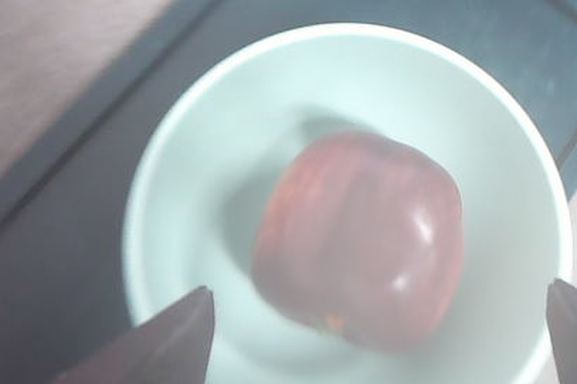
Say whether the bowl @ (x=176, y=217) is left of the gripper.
yes
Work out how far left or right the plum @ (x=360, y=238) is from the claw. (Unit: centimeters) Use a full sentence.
The sideways correction needed to align the end effector with the plum @ (x=360, y=238) is 0.8 cm to the left.
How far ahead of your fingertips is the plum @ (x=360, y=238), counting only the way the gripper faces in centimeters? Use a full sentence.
In the pointing direction, the distance still to close between the jaws and the plum @ (x=360, y=238) is 5.9 cm.
